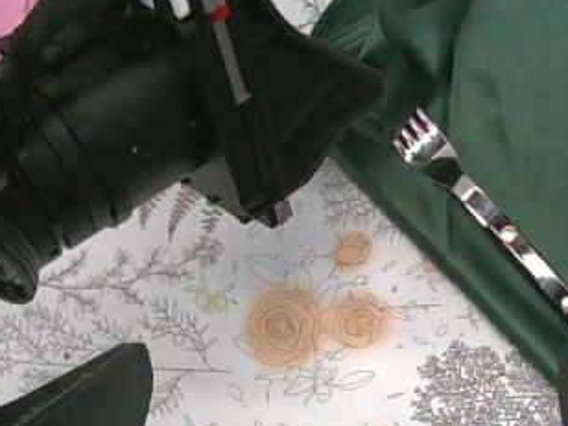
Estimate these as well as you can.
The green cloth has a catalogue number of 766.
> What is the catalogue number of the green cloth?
766
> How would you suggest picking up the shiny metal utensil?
Grip it by the middle of its handle, keeping clear of the prongs.
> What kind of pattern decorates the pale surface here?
Flowers and leafy sprigs
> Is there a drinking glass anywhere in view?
No, there isn't
> Calculate the distance from the fork at column 478, row 214 to the point at column 65, row 100.
23.4 cm
> Is the fork at column 478, row 214 more distant from the camera than 70 cm?
nope
